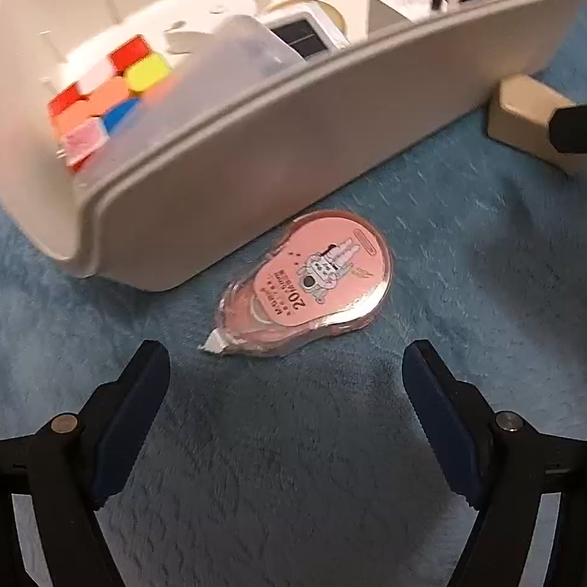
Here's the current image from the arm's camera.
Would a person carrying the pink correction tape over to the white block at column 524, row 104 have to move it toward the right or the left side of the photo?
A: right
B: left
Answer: A
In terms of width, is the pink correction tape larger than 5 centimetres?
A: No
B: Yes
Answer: A
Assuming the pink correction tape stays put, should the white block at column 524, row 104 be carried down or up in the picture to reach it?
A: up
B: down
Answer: B
